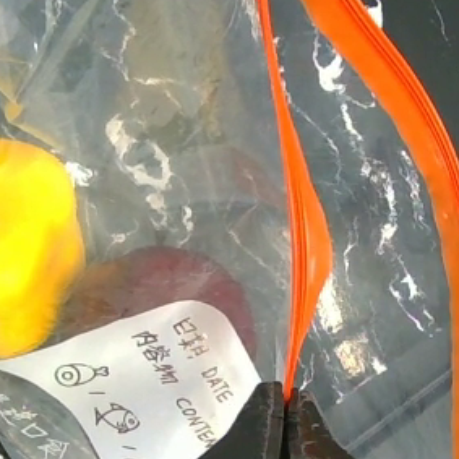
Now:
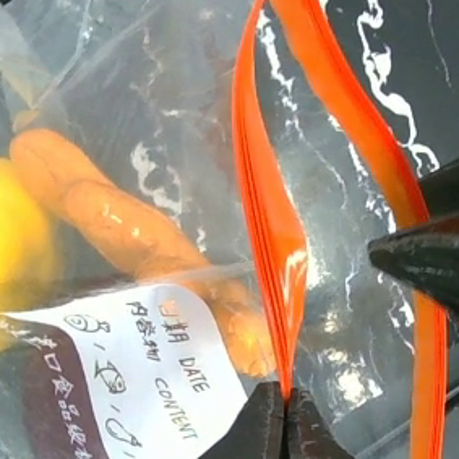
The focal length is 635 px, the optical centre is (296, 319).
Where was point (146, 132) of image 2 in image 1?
[122, 103]
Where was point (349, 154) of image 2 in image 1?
[343, 117]
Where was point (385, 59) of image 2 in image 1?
[376, 13]
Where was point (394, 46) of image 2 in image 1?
out of view
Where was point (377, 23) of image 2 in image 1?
out of view
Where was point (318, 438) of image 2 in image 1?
on the gripper
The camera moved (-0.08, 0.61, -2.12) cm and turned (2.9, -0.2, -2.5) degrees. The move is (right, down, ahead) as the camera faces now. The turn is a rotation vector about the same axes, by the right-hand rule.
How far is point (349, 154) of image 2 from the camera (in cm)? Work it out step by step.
Same point in image 1: (343, 117)
Lens distortion: small
With the camera's turn undone = (343, 117) rotated by (-2.9, 0.2, 2.5) degrees = (352, 154)
Parallax in x = 352 - 349 = 3 px, too small to triangulate
Depth by eye ~ 40.5 cm
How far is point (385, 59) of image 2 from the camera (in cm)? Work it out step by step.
Same point in image 1: (376, 13)
Lens distortion: small
With the camera's turn undone = (376, 13) rotated by (-2.9, 0.2, 2.5) degrees = (389, 55)
Parallax in x = 389 - 385 = 4 px, too small to triangulate
Depth by eye ~ 41.4 cm
